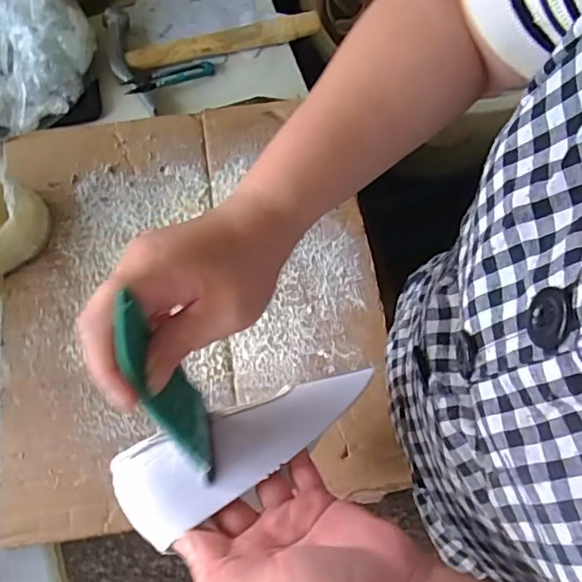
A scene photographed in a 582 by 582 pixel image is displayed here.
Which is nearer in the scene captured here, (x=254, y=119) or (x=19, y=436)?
(x=19, y=436)

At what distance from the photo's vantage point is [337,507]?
322mm

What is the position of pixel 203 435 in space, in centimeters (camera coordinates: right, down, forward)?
(-5.0, 8.3, 32.0)

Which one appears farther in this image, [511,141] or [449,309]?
[449,309]

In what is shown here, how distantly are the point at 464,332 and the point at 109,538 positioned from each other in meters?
0.350

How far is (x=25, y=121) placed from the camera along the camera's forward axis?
1.875ft

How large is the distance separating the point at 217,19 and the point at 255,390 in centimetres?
43.1

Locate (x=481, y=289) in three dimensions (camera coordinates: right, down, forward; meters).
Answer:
(0.089, -0.001, 0.258)

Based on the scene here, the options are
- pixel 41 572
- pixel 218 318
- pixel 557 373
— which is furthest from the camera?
pixel 41 572

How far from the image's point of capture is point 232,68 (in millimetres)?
627

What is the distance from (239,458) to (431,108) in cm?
24.3

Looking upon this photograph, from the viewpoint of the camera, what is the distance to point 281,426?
1.127ft

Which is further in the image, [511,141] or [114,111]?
[114,111]

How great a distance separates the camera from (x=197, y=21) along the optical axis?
2.106 feet

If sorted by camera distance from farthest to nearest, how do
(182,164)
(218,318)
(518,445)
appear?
(182,164), (218,318), (518,445)

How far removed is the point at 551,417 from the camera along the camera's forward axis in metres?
0.226

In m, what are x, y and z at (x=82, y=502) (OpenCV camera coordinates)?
(-0.170, 0.173, 0.455)

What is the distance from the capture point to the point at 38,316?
1.665 feet

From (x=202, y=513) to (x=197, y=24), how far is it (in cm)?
54.5

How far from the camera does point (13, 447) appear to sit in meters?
0.469

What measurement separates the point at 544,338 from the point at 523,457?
0.188 feet

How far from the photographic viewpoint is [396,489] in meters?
0.458

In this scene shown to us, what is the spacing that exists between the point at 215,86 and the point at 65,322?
11.88 inches
